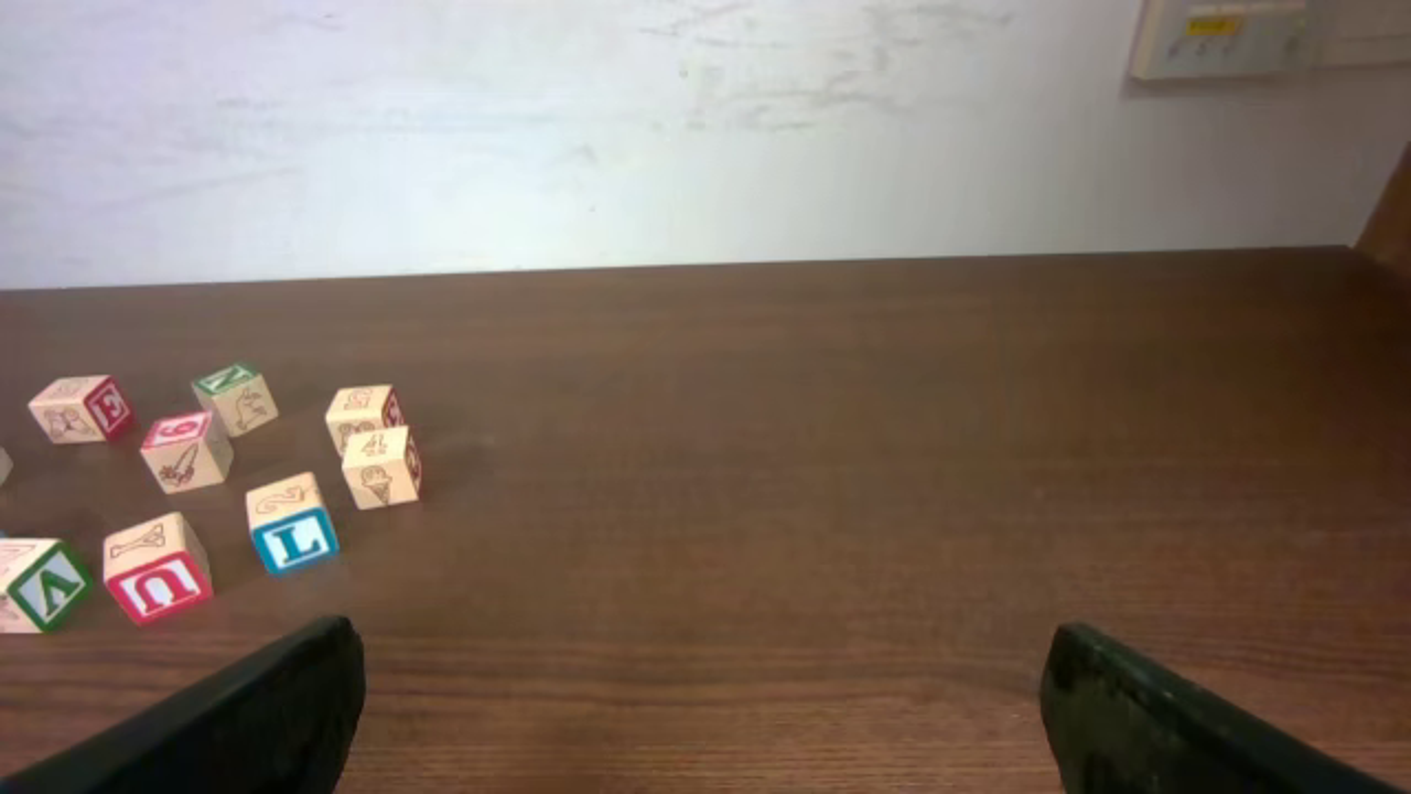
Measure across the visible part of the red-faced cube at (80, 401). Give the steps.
True size ≈ 3.9 cm
Edge pixels: (79, 379), (84, 442)
Size in the image = √((84 - 79)² + (442 - 379)²) = 63 px
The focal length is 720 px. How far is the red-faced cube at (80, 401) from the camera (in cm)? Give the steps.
Distance from the camera = focal length × true size / size in the image = 720 × 3.9 / 63 = 44.6 cm
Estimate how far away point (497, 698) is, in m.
0.28
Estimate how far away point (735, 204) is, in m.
0.60
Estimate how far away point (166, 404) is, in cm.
46.3
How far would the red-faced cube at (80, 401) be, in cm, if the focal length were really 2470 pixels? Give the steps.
Distance from the camera = focal length × true size / size in the image = 2470 × 3.9 / 63 = 152.9 cm
